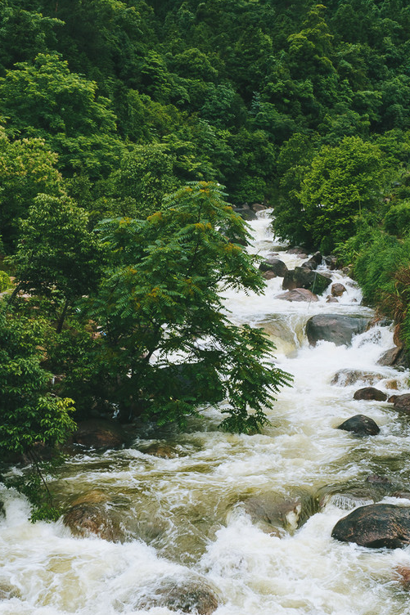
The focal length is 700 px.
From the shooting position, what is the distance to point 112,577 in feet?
31.8

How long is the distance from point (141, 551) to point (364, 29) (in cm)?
6915

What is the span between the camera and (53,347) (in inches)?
541

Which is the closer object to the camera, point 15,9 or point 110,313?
point 110,313

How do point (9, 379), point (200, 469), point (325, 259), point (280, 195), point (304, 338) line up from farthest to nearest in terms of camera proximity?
point (280, 195) > point (325, 259) > point (304, 338) > point (200, 469) > point (9, 379)

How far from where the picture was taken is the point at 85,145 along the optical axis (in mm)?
32254

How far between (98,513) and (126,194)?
11.9 metres

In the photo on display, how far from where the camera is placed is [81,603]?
917 cm

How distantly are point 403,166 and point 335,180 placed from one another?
21.9ft

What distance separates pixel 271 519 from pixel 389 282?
13.1m

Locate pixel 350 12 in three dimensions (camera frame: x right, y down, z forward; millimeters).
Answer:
(14361, -29002, 69547)

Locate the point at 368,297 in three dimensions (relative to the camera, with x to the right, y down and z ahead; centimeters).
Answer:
(607, -36, 2586)

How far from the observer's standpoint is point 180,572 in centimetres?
974

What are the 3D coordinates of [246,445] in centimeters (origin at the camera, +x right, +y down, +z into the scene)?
(87, 289, 1450)

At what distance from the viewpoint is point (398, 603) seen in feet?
29.2

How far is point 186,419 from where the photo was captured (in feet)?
51.7

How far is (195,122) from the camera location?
168 ft

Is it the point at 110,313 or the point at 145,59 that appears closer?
the point at 110,313

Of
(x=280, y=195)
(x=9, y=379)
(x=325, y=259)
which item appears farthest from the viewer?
(x=280, y=195)

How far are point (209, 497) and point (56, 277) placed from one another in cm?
539

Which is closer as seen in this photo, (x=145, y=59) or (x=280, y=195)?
(x=280, y=195)

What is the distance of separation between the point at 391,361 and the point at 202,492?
902cm

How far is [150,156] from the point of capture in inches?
910
